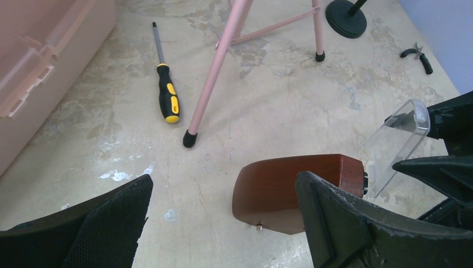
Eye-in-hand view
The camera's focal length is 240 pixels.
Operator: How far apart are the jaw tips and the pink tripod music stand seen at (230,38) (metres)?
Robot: 0.198 metres
